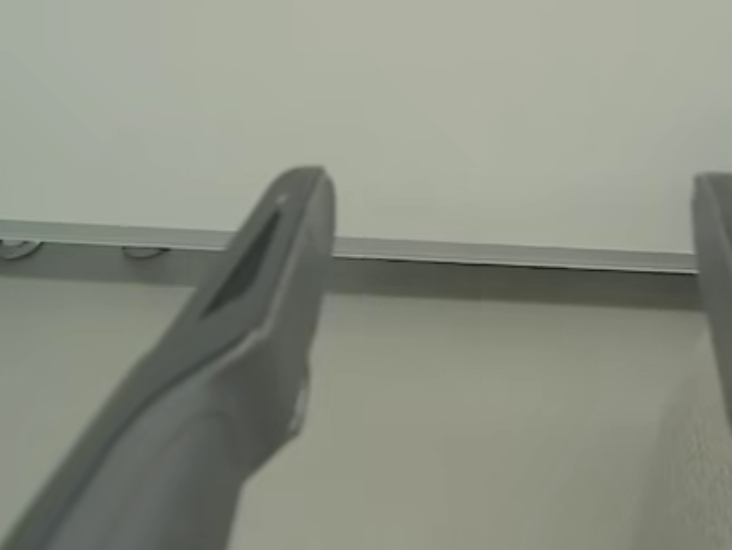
In terms of distance to the camera, which is greater: point column 572, row 35 or point column 600, row 416? Tell me briefly. Answer: It's point column 600, row 416.
Quick sanity check: point column 574, row 523 more than 55 inches out from the camera? True or false? Answer: false
Quick sanity check: point column 233, row 445 more than 7.6 inches out from the camera? True or false? Answer: false
How do point column 382, row 76 and point column 242, row 430 compare, which is closer to the camera? Tell me briefly. Answer: Point column 242, row 430, it seems.
